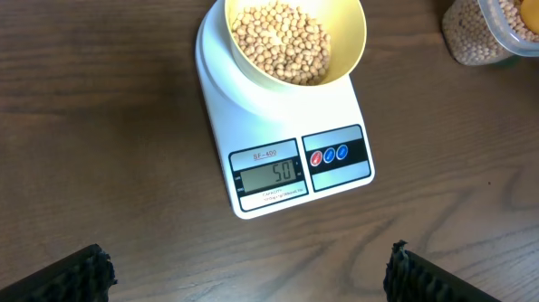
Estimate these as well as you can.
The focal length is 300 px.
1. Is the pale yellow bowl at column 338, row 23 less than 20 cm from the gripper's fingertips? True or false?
False.
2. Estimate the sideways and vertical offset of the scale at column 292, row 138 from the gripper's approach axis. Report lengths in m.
Right by 0.038 m; down by 0.029 m.
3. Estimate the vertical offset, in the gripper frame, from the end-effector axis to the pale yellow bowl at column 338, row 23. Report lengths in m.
Up by 0.070 m.
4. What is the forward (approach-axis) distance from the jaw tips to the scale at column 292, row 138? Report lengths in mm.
189 mm.
